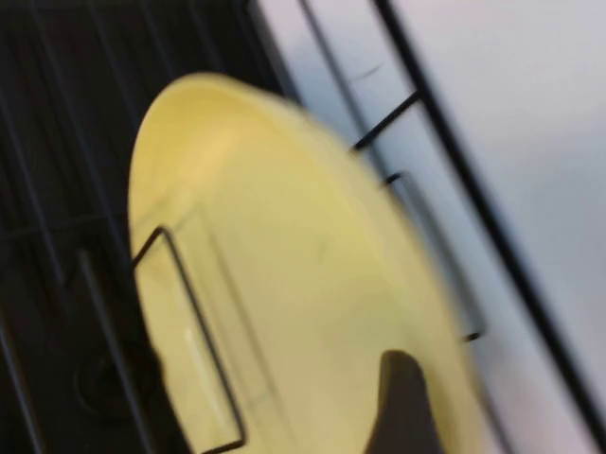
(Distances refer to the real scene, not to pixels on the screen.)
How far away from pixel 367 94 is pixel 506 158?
0.327ft

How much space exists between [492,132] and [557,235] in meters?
0.052

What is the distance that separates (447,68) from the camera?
26.3 cm

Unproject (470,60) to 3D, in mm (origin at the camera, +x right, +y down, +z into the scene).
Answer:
(76, -76, 252)

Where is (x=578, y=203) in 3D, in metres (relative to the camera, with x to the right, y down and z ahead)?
(0.109, -0.012, 0.223)

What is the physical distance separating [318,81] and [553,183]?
0.558 feet

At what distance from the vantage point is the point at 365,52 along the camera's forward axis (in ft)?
1.044

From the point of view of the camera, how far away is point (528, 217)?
0.243 m

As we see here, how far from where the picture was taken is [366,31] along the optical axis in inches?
12.34

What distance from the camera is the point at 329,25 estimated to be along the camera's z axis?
33.7cm

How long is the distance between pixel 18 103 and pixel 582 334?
317 mm

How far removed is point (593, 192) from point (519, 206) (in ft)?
0.109

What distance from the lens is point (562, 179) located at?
8.90 inches

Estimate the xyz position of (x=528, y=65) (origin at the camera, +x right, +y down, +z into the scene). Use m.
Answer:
(0.092, -0.067, 0.228)

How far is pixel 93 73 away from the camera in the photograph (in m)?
0.358

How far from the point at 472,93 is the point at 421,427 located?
0.662 ft

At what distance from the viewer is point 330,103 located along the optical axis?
0.349 meters

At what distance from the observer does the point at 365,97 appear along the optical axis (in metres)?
0.320
